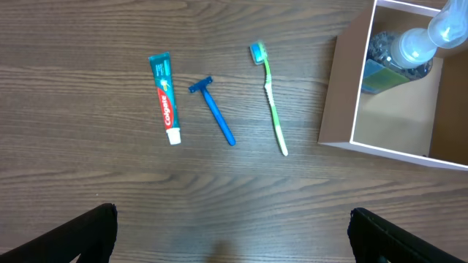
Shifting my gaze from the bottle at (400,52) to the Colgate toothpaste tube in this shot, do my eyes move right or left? left
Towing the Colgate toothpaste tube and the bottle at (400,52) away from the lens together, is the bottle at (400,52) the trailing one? yes
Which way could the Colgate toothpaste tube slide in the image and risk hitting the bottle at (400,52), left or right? right
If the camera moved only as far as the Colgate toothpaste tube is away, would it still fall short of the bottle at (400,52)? no
